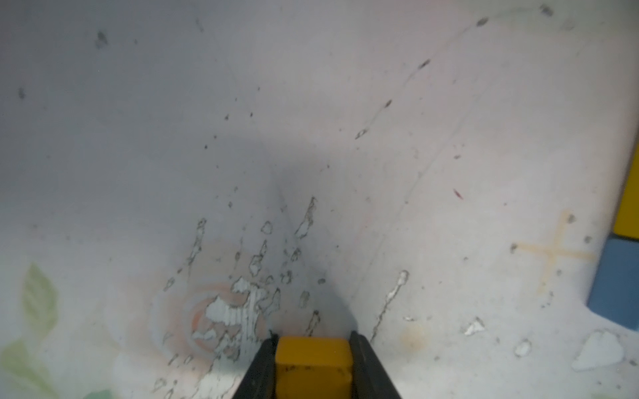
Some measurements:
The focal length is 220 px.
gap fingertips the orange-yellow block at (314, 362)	17 millimeters.
